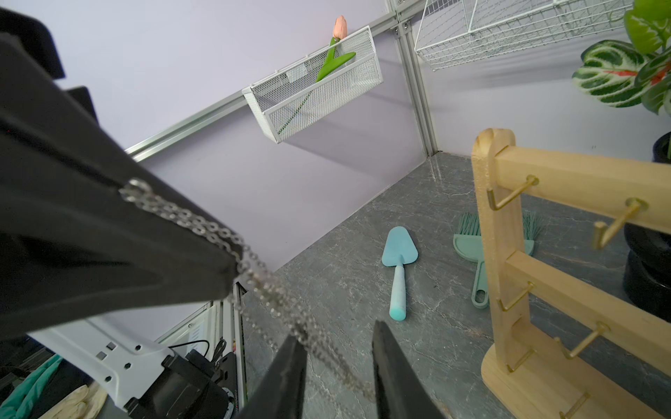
left or right the green brush located at (467, 240): Right.
gripper advance to level with the green brush located at (467, 240): 303 mm.
TCP to the teal trowel located at (399, 254) along tool axis: 324 mm.
